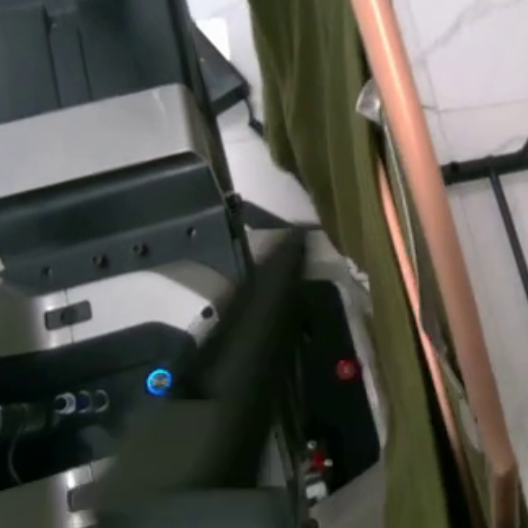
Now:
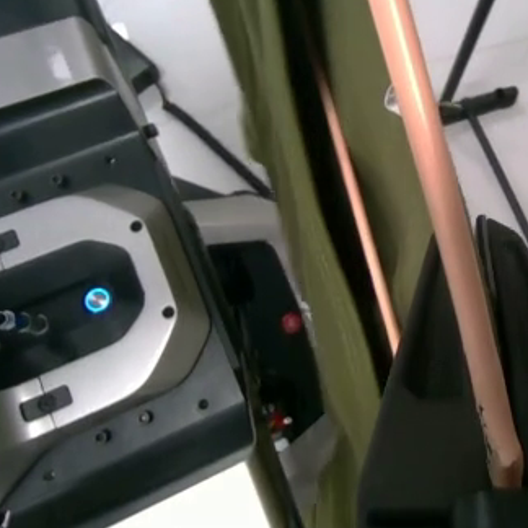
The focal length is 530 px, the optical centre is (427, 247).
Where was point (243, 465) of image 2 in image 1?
out of view
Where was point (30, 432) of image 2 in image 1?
[73, 524]
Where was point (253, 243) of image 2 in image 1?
[318, 282]
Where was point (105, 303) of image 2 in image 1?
[165, 386]
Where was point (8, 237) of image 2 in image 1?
[82, 308]
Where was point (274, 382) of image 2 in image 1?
[320, 426]
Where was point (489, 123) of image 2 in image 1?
out of view
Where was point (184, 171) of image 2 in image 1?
[260, 190]
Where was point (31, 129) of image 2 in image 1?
[119, 196]
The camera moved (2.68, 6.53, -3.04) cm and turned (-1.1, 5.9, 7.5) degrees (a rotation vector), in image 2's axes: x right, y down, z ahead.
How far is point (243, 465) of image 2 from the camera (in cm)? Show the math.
In image 1: out of view, so can't triangulate
Depth ~ 31.1 cm
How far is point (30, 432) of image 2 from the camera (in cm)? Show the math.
In image 1: (73, 524)
Lens distortion: too large to triangulate
Depth ~ 29.8 cm
